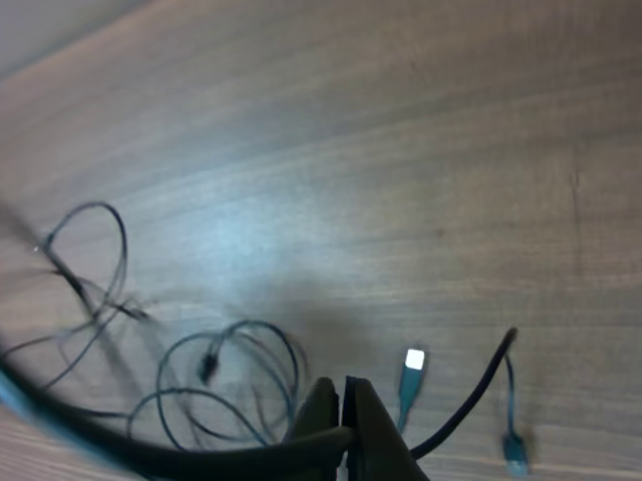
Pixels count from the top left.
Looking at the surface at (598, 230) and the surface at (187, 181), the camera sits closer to the surface at (598, 230).
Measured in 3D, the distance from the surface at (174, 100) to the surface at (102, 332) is 0.281 m.
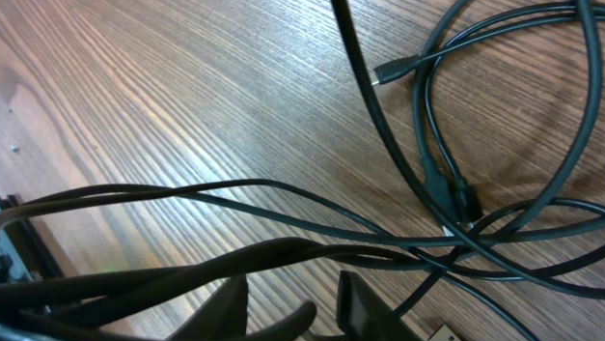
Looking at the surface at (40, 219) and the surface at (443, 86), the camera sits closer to the surface at (443, 86).
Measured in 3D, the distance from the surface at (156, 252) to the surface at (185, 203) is 0.054 m.
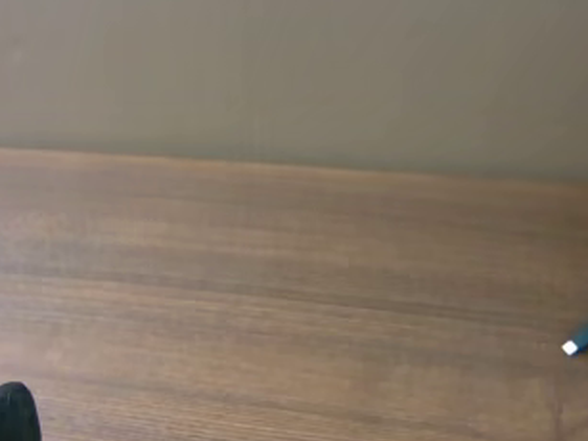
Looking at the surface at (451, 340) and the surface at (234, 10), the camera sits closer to the surface at (451, 340).
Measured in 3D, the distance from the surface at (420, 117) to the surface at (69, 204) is 0.346 m.
